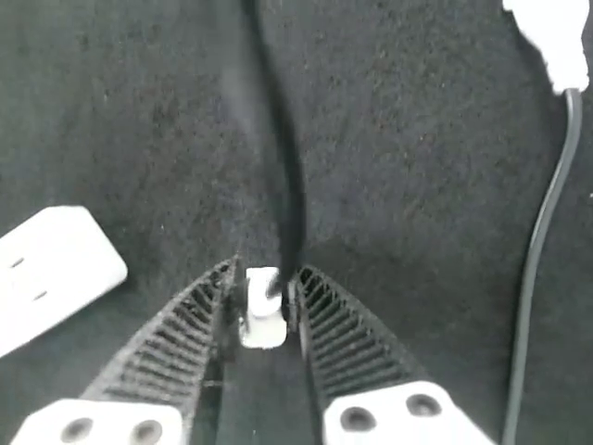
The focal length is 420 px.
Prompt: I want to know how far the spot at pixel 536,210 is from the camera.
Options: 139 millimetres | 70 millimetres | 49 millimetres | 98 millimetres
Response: 139 millimetres

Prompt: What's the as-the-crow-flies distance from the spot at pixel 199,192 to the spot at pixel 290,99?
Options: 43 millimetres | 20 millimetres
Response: 43 millimetres

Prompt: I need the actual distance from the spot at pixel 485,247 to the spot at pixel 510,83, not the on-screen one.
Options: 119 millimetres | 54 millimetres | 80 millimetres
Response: 54 millimetres

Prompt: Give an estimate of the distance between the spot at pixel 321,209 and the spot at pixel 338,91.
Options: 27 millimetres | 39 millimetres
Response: 39 millimetres

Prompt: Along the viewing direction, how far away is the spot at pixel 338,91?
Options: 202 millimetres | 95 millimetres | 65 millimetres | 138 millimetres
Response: 138 millimetres

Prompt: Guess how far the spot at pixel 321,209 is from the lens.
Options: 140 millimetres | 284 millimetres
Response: 140 millimetres

